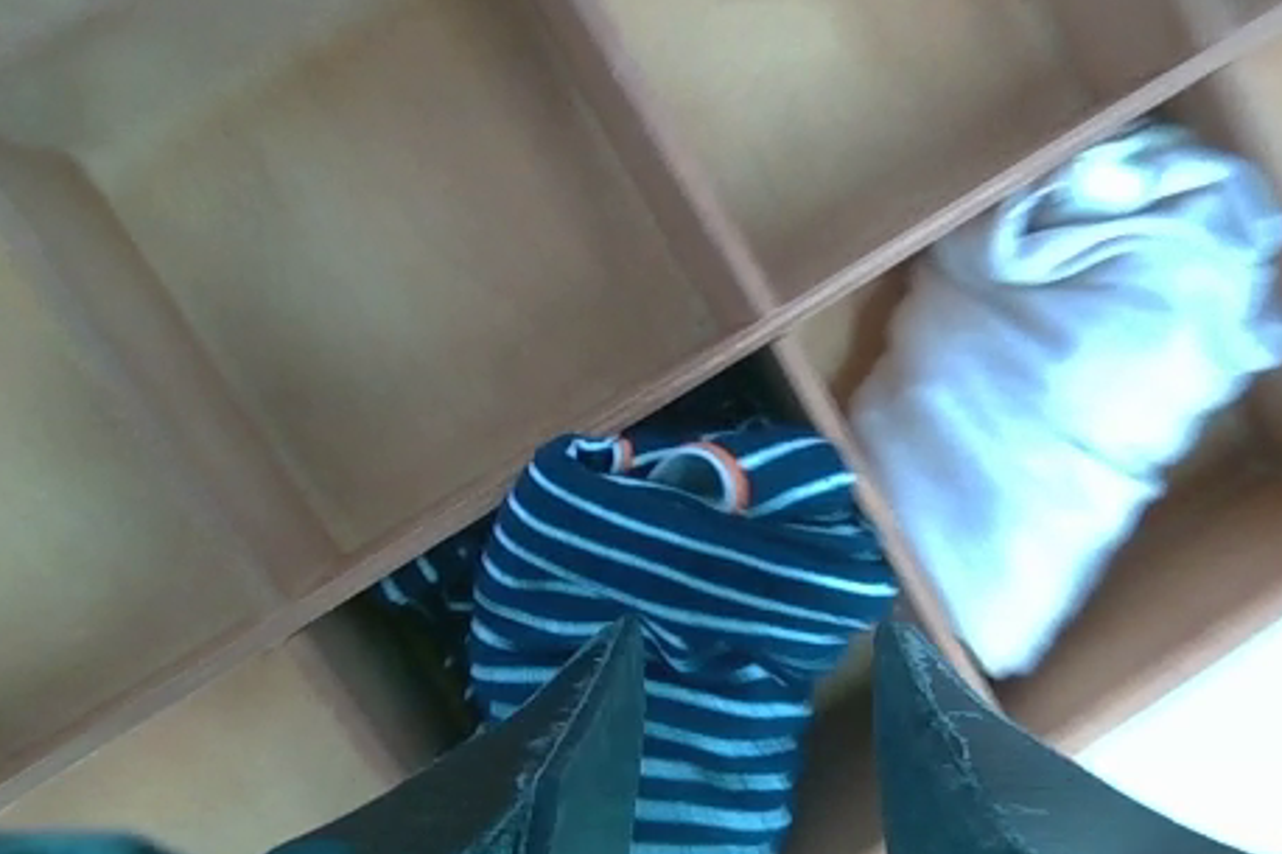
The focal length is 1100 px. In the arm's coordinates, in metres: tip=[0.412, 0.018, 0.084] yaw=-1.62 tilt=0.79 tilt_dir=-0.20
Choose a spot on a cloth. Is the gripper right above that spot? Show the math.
Cloth: pixel (1073, 334)
Going straight down, the gripper lands at: (728, 607)
Error right in the picture ≈ 0.068 m
Error up in the picture ≈ 0.046 m
Picture right, in the arm's axes = (cos(yaw), sin(yaw)) = (cos(-1.62), sin(-1.62)) = (-0.049, -0.999)
Picture up, in the arm's axes = (-sin(yaw), cos(yaw)) = (0.999, -0.049)
Move = error right · picture right + error up · picture up = 0.068 · (-0.049, -0.999) + 0.046 · (0.999, -0.049) = (0.043, -0.070) m
New position = tip + move = (0.412, 0.018) + (0.043, -0.070) = (0.455, -0.052) m
Length of the move = √(0.043² + (-0.070)²) = 0.082 m
Lined up (within 0.02 m)? 0.082 ≥ 0.02, so no
